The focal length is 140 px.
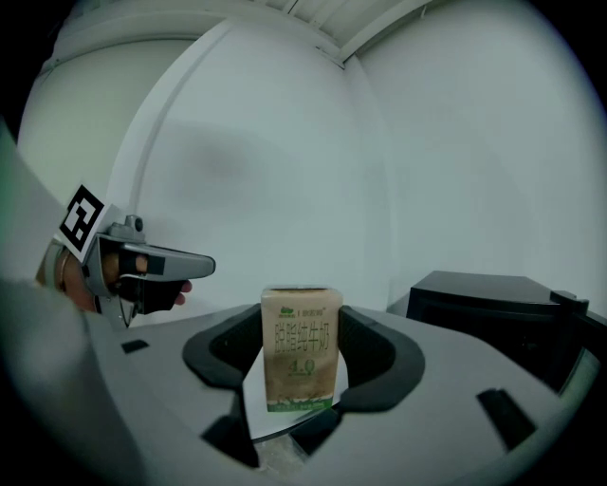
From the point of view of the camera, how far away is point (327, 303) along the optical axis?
0.087 metres

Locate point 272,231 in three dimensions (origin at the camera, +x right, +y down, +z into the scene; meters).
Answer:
(-0.105, -0.025, 0.477)

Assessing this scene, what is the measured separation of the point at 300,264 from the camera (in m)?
0.527

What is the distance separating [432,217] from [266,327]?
0.693 meters

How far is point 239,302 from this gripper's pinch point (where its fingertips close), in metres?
0.392

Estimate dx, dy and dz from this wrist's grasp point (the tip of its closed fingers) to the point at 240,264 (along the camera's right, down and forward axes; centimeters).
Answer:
(-18.9, 2.7, 31.3)

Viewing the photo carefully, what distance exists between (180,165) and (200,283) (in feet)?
1.178

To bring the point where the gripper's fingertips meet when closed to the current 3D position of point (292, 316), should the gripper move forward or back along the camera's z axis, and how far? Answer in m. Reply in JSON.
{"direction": "back", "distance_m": 0.023}

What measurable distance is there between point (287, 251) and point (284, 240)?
0.040 metres

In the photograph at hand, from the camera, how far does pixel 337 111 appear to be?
0.667 meters

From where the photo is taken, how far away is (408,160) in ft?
1.764

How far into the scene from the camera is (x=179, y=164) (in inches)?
12.72

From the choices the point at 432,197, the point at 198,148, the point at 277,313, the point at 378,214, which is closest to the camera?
the point at 277,313

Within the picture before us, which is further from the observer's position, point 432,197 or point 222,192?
point 432,197

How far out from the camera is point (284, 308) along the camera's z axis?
84 millimetres

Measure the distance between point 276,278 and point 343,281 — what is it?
326 millimetres

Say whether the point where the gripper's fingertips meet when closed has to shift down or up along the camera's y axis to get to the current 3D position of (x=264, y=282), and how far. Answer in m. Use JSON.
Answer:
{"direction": "down", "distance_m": 0.093}

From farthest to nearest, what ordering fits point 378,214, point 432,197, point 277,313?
point 378,214, point 432,197, point 277,313

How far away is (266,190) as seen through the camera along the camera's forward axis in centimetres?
46.9

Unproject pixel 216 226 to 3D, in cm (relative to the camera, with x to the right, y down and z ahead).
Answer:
(-25.8, -3.6, 38.7)

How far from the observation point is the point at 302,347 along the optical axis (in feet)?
0.263

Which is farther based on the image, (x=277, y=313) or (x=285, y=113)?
(x=285, y=113)

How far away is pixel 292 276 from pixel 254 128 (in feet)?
1.870

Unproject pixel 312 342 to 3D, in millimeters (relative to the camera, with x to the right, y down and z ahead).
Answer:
(6, 68, 82)

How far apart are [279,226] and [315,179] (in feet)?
0.839

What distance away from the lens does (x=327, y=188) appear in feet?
1.971

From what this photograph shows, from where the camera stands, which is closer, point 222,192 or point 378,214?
point 222,192
